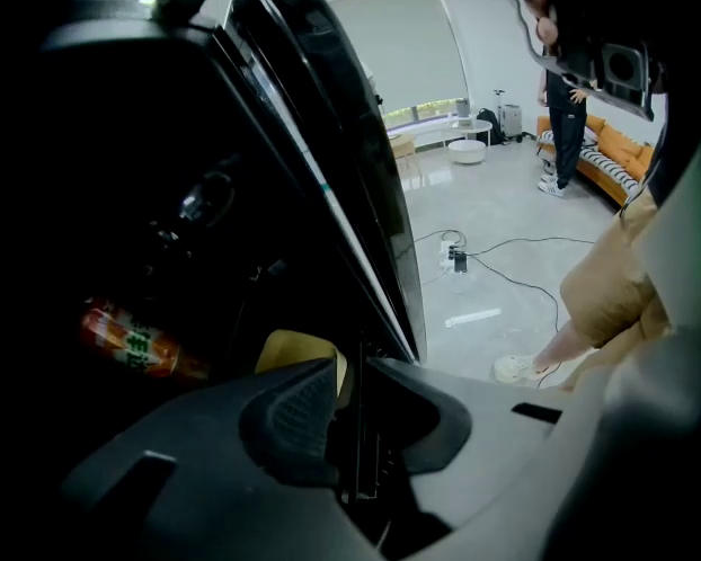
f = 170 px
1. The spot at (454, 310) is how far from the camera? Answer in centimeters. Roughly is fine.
Estimated at 101 centimeters.
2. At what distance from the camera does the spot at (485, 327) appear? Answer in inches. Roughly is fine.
The spot at (485, 327) sits about 34 inches away.
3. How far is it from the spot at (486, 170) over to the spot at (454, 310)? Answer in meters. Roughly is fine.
Around 2.01 meters.
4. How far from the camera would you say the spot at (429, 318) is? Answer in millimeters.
Estimated at 1053 millimeters.
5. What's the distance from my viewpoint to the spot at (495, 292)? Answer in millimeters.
That's 934 millimeters.
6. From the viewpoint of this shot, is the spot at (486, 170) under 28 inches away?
no
